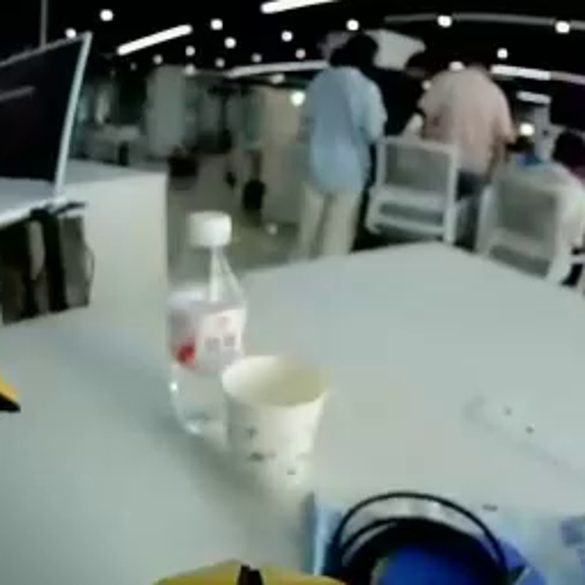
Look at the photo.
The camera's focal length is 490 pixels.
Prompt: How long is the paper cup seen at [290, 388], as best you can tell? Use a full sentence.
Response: The overall length of the paper cup seen at [290, 388] works out to 8.7 centimetres.

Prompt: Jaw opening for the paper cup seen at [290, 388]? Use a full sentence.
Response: The real width of the paper cup seen at [290, 388] is roughly 5.8 centimetres.

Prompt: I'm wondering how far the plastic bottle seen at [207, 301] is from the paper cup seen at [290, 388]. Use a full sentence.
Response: Between the paper cup seen at [290, 388] and the plastic bottle seen at [207, 301], the distance is 8.5 centimetres.

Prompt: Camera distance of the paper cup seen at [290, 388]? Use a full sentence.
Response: In camera coordinates, the paper cup seen at [290, 388] has a depth of 34.1 centimetres.

